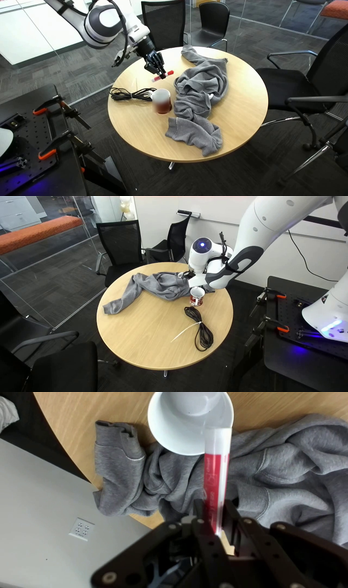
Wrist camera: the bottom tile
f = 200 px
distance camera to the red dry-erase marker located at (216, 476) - 14.5 centimeters
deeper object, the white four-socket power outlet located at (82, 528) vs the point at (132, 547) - The white four-socket power outlet located at (82, 528)
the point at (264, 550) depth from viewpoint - 9.2 centimeters
